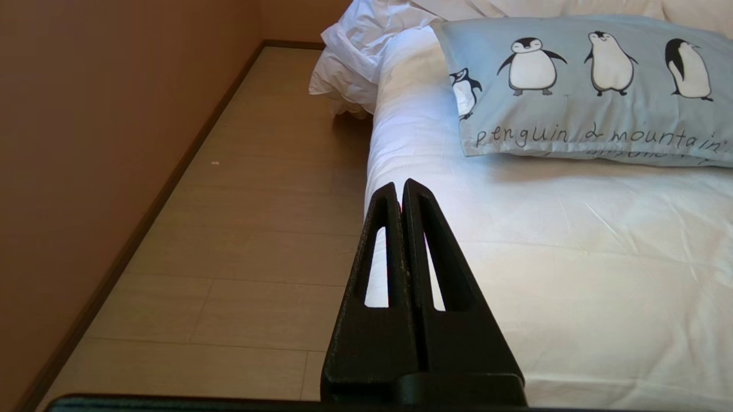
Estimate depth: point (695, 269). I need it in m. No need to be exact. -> ~0.43 m
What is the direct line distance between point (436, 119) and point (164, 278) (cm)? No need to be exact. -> ~90 cm
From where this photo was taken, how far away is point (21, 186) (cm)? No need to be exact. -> ~76 cm
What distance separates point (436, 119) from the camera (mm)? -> ~659 mm
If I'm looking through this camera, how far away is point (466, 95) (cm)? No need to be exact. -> ~55 cm
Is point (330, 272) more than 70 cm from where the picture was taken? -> Yes
